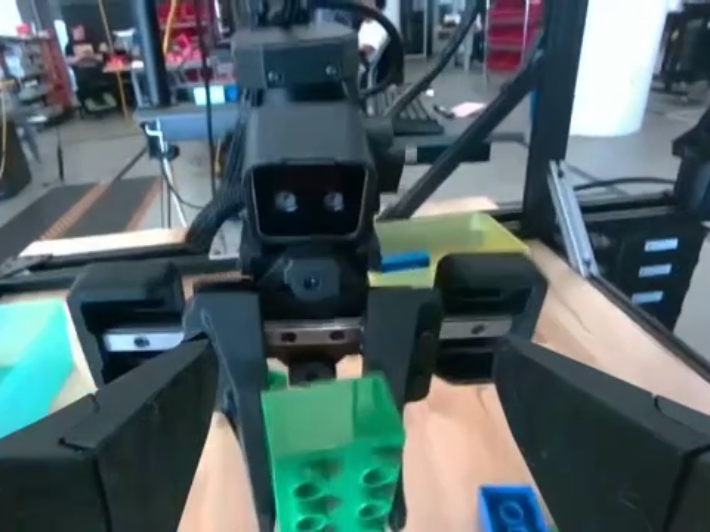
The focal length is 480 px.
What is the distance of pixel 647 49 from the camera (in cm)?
351.5

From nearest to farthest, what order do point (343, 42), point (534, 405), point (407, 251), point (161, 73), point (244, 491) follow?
point (534, 405) → point (343, 42) → point (244, 491) → point (407, 251) → point (161, 73)

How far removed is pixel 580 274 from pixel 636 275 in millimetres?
162

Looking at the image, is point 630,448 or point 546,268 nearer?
point 630,448

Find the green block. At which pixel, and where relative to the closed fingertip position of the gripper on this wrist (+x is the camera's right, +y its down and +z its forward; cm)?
(332, 444), offset (-0.6, 2.1, 0.1)

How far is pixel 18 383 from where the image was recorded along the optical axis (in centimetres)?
36.1

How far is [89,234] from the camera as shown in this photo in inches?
104.61

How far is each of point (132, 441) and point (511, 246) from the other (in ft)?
1.661

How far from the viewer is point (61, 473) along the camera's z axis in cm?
4.9

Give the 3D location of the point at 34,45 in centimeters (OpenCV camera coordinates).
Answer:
(-299.4, -206.8, 421.5)

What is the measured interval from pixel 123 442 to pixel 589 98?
165.97 inches

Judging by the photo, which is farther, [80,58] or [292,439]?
[80,58]

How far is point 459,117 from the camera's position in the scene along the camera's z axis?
1.059 metres

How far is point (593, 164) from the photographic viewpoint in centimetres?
325.5

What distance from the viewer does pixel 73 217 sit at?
2.879 meters

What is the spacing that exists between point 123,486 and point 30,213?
11.996 ft

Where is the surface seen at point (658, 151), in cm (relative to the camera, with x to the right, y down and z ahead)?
(207.8, -78.7, 346.2)

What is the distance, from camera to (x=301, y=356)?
0.652 ft
